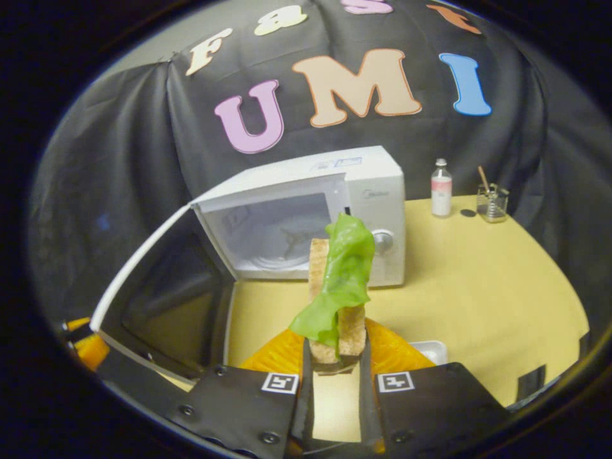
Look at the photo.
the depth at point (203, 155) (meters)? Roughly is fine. 0.75 meters
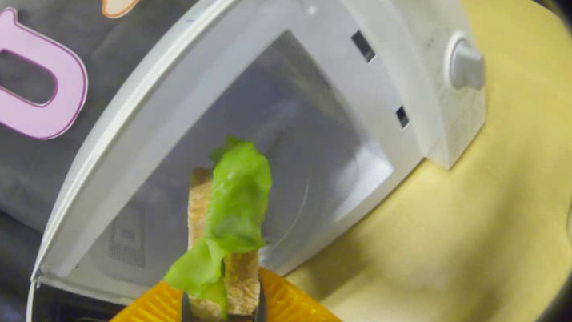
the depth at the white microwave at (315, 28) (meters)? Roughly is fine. 0.12 meters
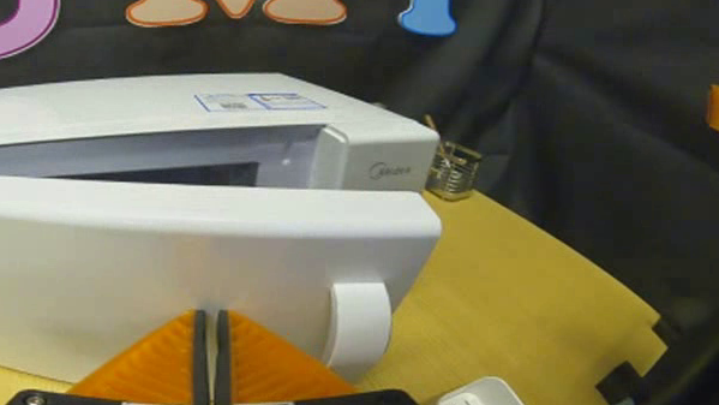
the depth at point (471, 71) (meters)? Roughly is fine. 0.72 meters
